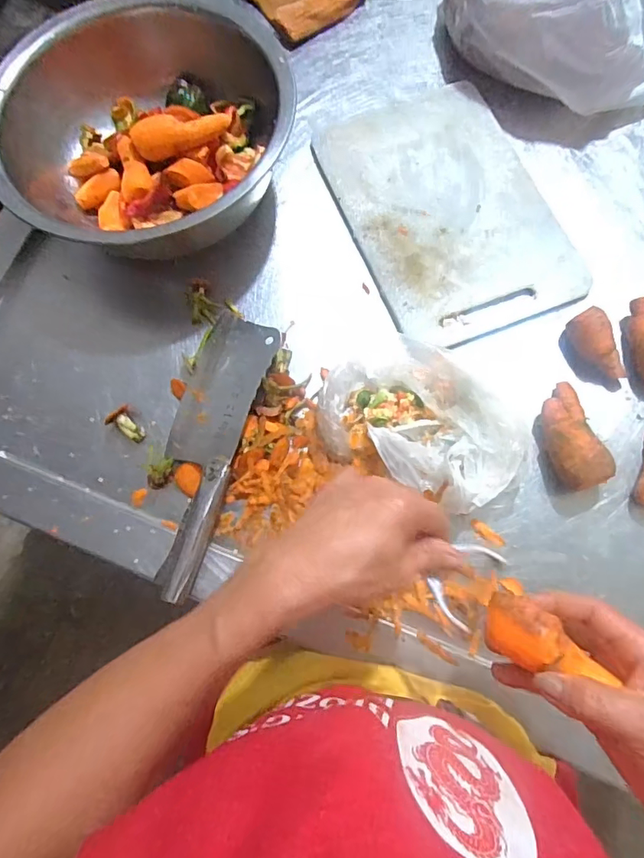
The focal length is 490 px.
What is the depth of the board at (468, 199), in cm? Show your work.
Edges: (392, 103), (505, 329)
True size ≈ 31.7 cm
Size in the image = sqrt((505 - 392)^2 + (329 - 103)^2) = 253 px
Distance from the camera = focal length * true size / size in the image = 490 * 31.7 / 253 = 61.4 cm
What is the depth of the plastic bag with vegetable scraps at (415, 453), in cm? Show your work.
Edges: (327, 375), (519, 470)
True size ≈ 22.7 cm
Size in the image = sqrt((519 - 327)^2 + (470 - 375)^2) = 214 px
Distance from the camera = focal length * true size / size in the image = 490 * 22.7 / 214 = 52.0 cm
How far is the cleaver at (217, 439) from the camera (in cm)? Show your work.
Edges: (257, 324), (161, 597)
True size ≈ 30.6 cm
Size in the image = sqrt((257 - 161)^2 + (597 - 324)^2) = 289 px
Distance from the camera = focal length * true size / size in the image = 490 * 30.6 / 289 = 51.9 cm
